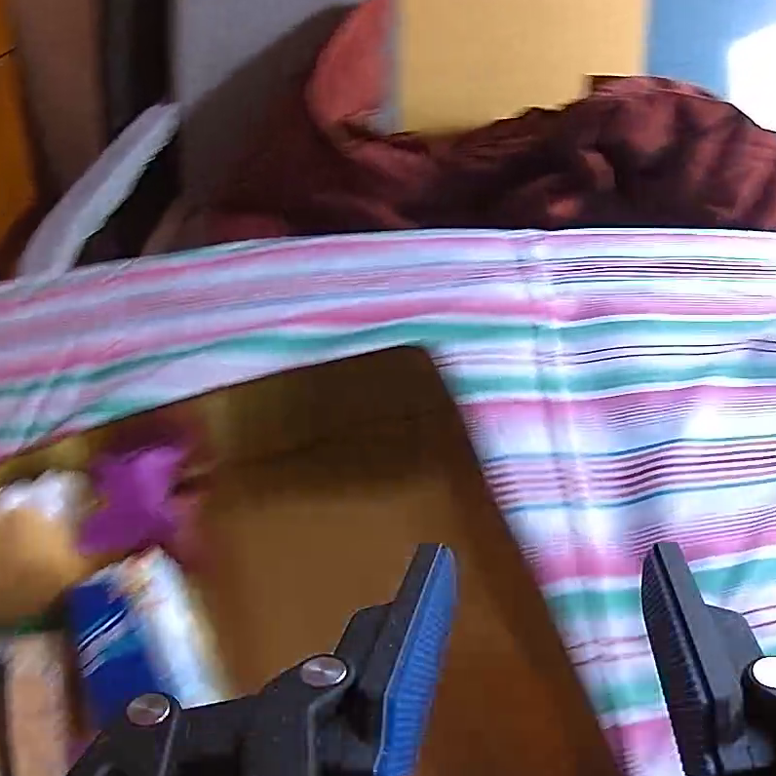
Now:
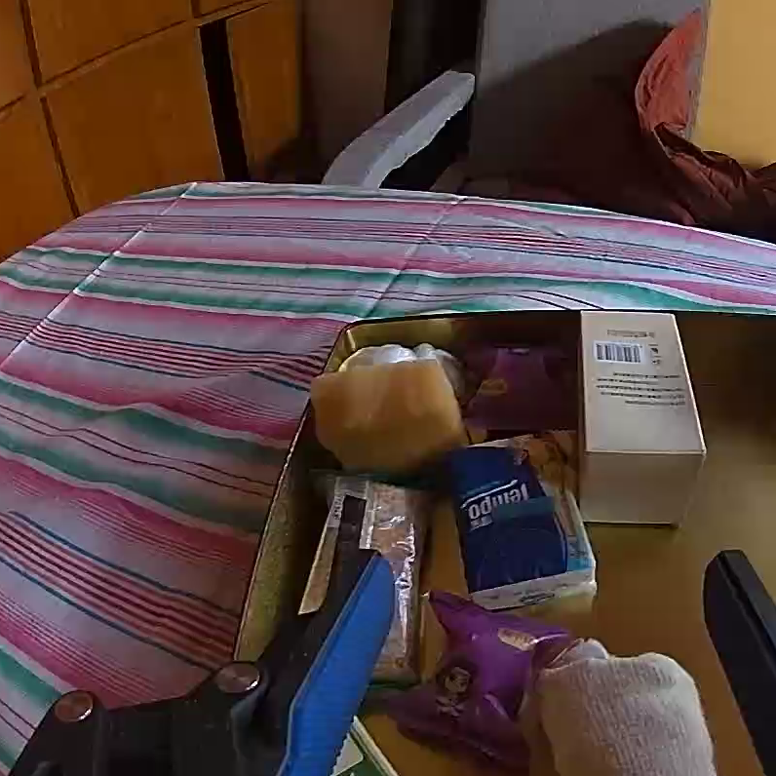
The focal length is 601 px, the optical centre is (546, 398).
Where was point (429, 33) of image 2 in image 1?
[131, 69]
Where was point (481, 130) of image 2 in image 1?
[192, 158]
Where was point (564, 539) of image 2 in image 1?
[158, 669]
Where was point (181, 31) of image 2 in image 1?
out of view
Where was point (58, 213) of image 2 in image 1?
out of view
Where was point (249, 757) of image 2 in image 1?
on the gripper
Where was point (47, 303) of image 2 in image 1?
out of view
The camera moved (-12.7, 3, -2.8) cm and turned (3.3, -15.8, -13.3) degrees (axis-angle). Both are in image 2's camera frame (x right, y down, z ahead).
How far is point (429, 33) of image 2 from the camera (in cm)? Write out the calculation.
In image 1: (131, 69)
Lens distortion: too large to triangulate
Estimated depth ≈ 93.4 cm
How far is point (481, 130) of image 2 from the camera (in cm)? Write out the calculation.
In image 1: (192, 158)
Lens distortion: too large to triangulate
Estimated depth ≈ 97.3 cm
